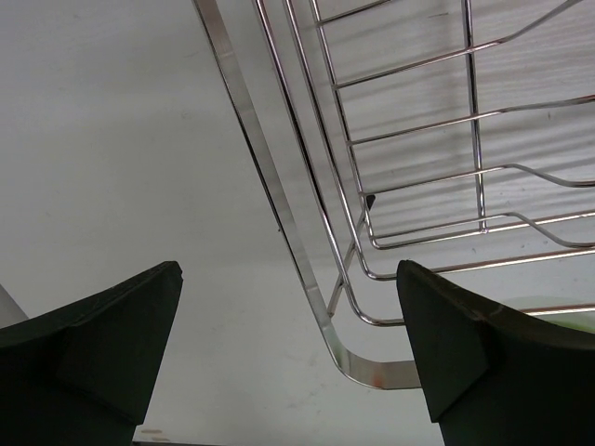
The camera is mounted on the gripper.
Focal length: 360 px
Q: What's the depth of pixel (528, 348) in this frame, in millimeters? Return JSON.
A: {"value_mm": 62}
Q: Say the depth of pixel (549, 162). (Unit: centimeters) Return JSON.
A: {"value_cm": 20.6}
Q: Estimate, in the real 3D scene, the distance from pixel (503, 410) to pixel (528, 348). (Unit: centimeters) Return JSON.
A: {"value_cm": 1.8}
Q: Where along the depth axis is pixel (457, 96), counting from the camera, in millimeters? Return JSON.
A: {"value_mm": 195}
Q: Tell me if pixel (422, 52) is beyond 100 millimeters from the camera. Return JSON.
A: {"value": true}
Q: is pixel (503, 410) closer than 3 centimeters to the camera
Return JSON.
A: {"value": false}
